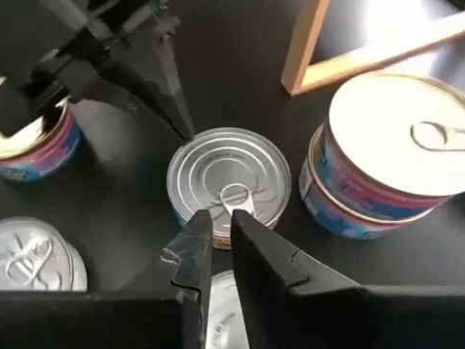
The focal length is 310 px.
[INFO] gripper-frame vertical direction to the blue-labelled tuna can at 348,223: down
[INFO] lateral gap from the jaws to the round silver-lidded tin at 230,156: 0.012 metres right
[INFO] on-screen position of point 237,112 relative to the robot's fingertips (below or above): above
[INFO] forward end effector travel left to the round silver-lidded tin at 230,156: 0.124 metres
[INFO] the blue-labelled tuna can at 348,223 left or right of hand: right
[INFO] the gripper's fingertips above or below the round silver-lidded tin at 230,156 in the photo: below
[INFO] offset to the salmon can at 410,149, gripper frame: 0.107 metres right, 0.006 metres up, 0.070 metres forward
